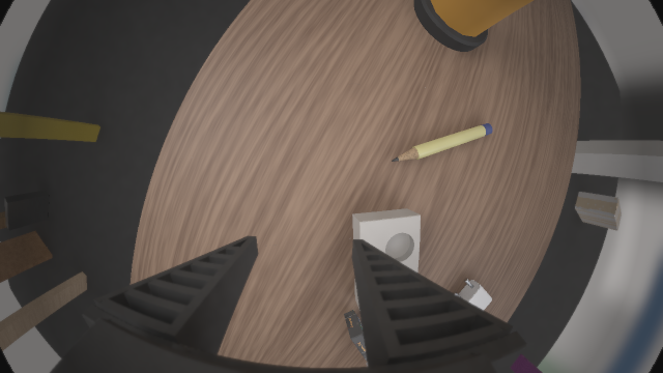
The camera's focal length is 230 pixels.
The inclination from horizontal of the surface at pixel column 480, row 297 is 2 degrees.
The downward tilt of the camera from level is 82 degrees.
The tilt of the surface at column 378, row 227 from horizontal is 0 degrees.
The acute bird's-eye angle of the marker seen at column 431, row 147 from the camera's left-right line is 18 degrees.
